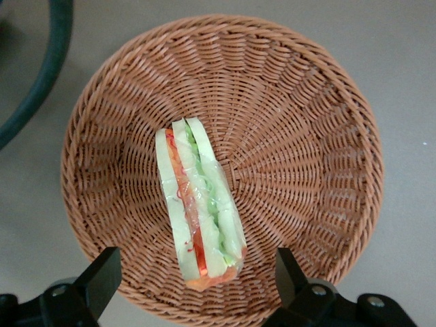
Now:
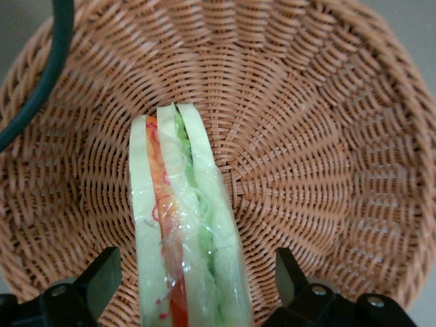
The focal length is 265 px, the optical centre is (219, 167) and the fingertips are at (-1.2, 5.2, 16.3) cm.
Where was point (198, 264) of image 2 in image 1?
[207, 220]
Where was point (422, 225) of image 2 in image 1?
[367, 189]
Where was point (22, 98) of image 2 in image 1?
[83, 126]
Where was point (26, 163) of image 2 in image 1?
[87, 170]
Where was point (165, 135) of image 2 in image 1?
[179, 142]
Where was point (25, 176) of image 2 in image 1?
[87, 179]
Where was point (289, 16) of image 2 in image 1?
[259, 49]
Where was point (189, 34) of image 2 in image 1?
[190, 67]
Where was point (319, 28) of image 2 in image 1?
[281, 56]
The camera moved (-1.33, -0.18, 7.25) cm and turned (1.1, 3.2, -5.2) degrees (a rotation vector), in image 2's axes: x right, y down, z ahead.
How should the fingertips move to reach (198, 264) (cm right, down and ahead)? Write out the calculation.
Match in image 1: (207, 220)
Lens distortion: small
Corrected for the turn = (207, 220) rotated by (-1.1, -3.2, 5.2) degrees = (187, 224)
Parallax in y = 224 - 264 = -40 px
Pixels from centre = 224 - 167 = 57 px
Depth = (focal length · move down - pixels from centre · move ahead) / parallax = (265 · (-0.18) - 57 · 7.25) / (-40) = (-47.7 - 413.25) / (-40) = -460.95 / (-40) = 11.5 cm
Right of the camera = (x - centre x) · depth / focal length = (198 - 219) · 11.5 / 265 = -0.9 cm
Down from the camera = (y - centre y) · depth / focal length = (264 - 167) · 11.5 / 265 = 4.2 cm
Offset = (right, down, depth) - fingertips = (-0.9, 4.2, 11.5) - (-1.2, 5.2, 16.3) = (0.3, -1.0, -4.8) cm
Between the fingers? maybe
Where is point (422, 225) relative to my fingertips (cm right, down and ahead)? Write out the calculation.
Match in image 1: (367, 189)
Lens distortion: small
Corrected for the turn = (367, 189) rotated by (-1.1, -3.2, 5.2) degrees = (346, 206)
Parallax in x = 346 - 422 = -76 px
Pixels from centre = 346 - 219 = 127 px
Depth = (focal length · move right - pixels from centre · move ahead) / parallax = (265 · (-1.33) - 127 · 7.25) / (-76) = (-352.45 - 920.75) / (-76) = -1273.2 / (-76) = 16.8 cm
Right of the camera = (x - centre x) · depth / focal length = (422 - 219) · 16.8 / 265 = 12.9 cm
Down from the camera = (y - centre y) · depth / focal length = (225 - 167) · 16.8 / 265 = 3.7 cm
Offset = (right, down, depth) - fingertips = (12.9, 3.7, 16.8) - (-1.2, 5.2, 16.3) = (14.1, -1.5, 0.5) cm
Between the fingers? no
